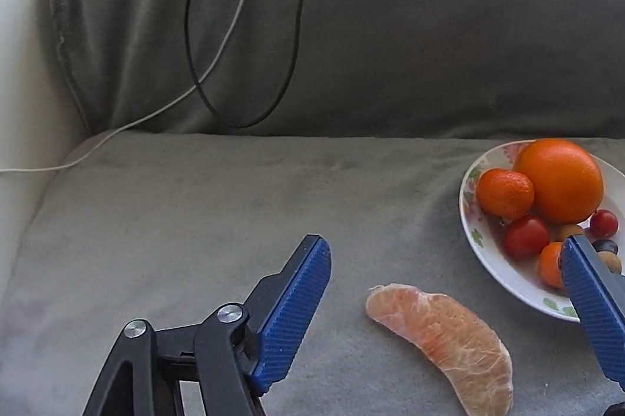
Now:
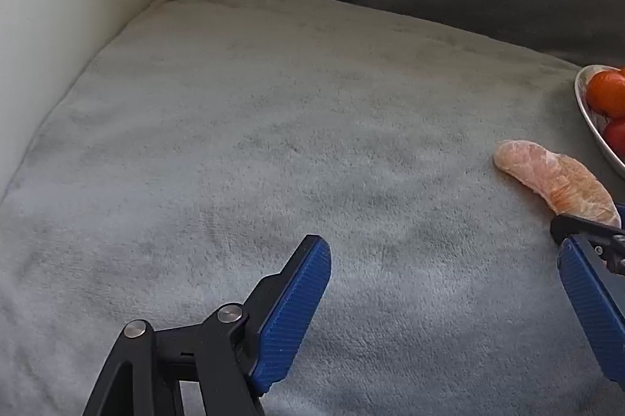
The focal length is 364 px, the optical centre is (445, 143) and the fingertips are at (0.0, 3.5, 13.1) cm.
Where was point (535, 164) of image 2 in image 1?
[406, 313]
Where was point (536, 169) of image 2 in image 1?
[407, 319]
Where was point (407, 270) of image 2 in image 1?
out of view
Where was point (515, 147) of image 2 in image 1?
[384, 296]
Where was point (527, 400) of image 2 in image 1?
out of view
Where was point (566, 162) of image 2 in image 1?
[439, 306]
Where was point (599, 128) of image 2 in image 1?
[493, 239]
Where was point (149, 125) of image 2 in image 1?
[72, 313]
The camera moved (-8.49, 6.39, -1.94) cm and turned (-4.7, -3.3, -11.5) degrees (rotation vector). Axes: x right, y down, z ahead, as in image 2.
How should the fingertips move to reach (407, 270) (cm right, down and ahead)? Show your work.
In image 1: out of view, so can't triangulate
Estimated depth: about 16.3 cm
Right of the camera: about -1.8 cm
Down from the camera: about 6.0 cm
From the fingertips = (right, down, depth) - fingertips = (-1.8, 6.0, 16.3) - (0.0, 3.5, 13.1) = (-1.8, 2.5, 3.2) cm
Would closing now pinch that exact spot? no
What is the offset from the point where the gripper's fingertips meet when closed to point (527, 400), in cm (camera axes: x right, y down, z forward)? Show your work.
In image 1: out of view, so can't triangulate
Estimated depth: about 12.9 cm
Right of the camera: about 3.6 cm
Down from the camera: about 11.5 cm
From the fingertips = (right, down, depth) - fingertips = (3.6, 11.5, 12.9) - (0.0, 3.5, 13.1) = (3.6, 8.0, -0.2) cm
Would closing now pinch that exact spot? no
